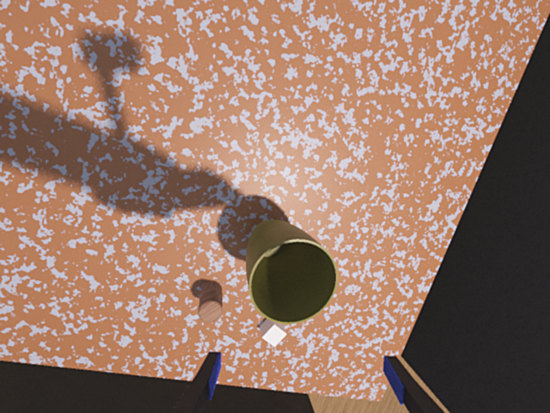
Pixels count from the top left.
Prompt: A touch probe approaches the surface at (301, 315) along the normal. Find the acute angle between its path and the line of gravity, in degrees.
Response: Around 89 degrees

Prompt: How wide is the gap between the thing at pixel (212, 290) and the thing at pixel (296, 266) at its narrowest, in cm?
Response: Around 6.2 centimeters

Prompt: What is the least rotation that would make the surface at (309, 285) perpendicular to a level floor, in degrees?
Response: Around 3 degrees

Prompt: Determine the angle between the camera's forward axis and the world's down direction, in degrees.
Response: Around 17 degrees

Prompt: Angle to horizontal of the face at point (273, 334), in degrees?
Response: Around 1 degree

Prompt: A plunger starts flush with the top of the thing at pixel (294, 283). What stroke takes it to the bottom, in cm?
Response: Around 14.2 centimeters

